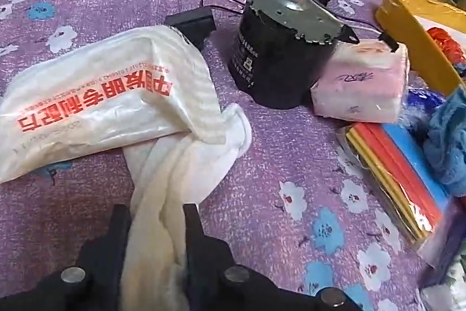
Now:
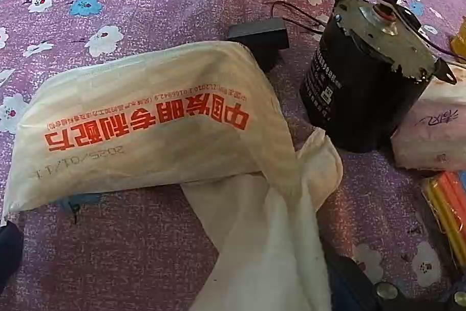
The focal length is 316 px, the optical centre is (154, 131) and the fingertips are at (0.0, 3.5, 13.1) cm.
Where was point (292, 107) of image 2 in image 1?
[221, 77]
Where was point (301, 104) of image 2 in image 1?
[229, 74]
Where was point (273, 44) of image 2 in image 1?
[203, 28]
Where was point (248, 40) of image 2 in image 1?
[181, 27]
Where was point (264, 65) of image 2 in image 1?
[198, 46]
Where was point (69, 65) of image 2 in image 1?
[34, 61]
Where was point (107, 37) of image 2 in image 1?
[64, 36]
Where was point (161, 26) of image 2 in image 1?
[107, 23]
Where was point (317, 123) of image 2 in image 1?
[242, 87]
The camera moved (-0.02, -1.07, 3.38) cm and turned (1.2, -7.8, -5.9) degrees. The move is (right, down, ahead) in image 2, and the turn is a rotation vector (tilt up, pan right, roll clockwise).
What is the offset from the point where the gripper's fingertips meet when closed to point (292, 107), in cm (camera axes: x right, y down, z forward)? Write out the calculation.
Match in image 1: (221, 77)
Lens distortion: too large to triangulate
Estimated depth ≈ 14.6 cm
Right of the camera ≈ 6.9 cm
Down from the camera ≈ -1.2 cm
From the fingertips = (right, down, depth) - fingertips = (6.9, -1.2, 14.6) - (0.0, 3.5, 13.1) = (6.9, -4.7, 1.5) cm
Is that point where the fingertips would close? no
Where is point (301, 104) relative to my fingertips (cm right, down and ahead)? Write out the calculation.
Match in image 1: (229, 74)
Lens distortion: too large to triangulate
Estimated depth ≈ 14.7 cm
Right of the camera ≈ 7.5 cm
Down from the camera ≈ -1.4 cm
From the fingertips = (right, down, depth) - fingertips = (7.5, -1.4, 14.7) - (0.0, 3.5, 13.1) = (7.5, -4.9, 1.6) cm
Is that point where the fingertips would close? no
